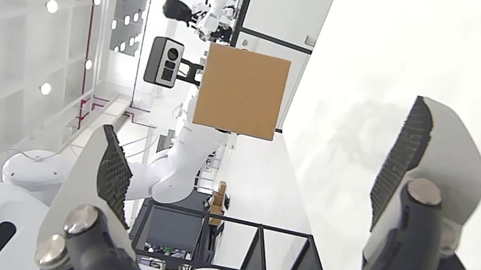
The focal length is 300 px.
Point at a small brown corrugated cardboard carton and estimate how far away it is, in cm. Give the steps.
Location: (241, 89)
Opposite edges: (201, 82), (281, 100)
Apparent size = √((281 - 201)² + (100 - 82)²) = 82 px
Physical size ≈ 7.8 cm
Distance = focal length × physical size / apparent size = 300 × 7.8 / 82 = 28.5 cm
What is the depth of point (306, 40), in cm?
106.7
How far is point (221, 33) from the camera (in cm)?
224.5
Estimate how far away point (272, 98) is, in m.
0.282
